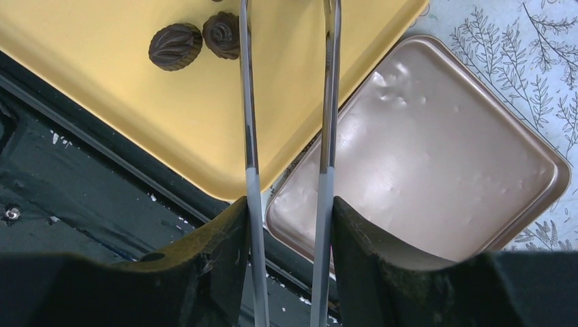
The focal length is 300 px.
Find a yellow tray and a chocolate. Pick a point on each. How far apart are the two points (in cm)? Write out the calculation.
Yellow tray: at (79, 41), depth: about 19.3 cm
Chocolate: at (175, 45), depth: about 18.3 cm
Difference in the image plane: about 6.8 cm
Depth difference = 19.3 - 18.3 = 1.0 cm
Total distance = sqrt(difference in the image plane^2 + depth difference^2) = sqrt(6.8^2 + 1.0^2) = 6.9 cm
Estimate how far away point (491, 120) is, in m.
0.222
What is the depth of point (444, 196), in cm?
24.0
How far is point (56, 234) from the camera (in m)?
0.233
